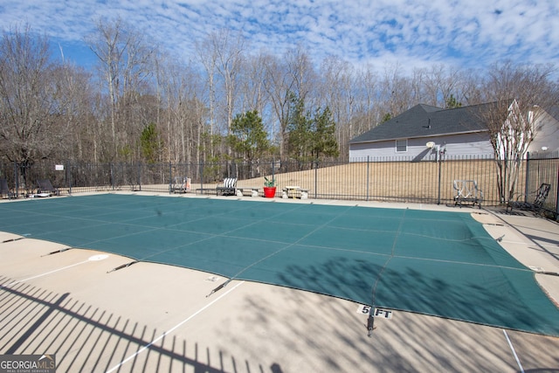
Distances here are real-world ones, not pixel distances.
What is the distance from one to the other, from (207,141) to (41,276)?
28.9m

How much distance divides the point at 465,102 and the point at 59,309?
45195 millimetres

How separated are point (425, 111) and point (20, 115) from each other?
102 ft

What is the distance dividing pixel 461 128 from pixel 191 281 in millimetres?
23250

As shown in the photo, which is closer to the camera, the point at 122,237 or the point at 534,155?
the point at 122,237

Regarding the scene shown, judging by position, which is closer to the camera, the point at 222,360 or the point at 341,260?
the point at 222,360

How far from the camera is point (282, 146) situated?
35.6 meters

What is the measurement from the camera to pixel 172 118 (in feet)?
117

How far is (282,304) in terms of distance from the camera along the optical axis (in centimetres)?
370

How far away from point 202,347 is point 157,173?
28391mm

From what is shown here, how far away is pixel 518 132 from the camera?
36.0ft

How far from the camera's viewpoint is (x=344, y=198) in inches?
585

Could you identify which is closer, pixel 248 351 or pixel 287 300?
pixel 248 351

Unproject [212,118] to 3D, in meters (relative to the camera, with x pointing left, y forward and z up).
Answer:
(7.26, 32.16, 7.40)

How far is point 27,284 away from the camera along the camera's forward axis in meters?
4.55

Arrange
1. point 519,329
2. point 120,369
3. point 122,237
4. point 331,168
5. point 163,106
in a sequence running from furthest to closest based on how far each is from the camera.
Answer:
1. point 163,106
2. point 331,168
3. point 122,237
4. point 519,329
5. point 120,369

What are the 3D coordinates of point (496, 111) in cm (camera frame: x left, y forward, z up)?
(-829, 1130, 287)

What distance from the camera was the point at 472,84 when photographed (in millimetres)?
36250

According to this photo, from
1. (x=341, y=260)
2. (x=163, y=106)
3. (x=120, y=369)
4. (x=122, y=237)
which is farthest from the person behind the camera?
(x=163, y=106)

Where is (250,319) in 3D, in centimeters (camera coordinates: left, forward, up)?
(33, 337, -151)

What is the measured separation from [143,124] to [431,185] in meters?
31.3

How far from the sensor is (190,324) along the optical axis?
3.27 meters

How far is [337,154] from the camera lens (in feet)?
102
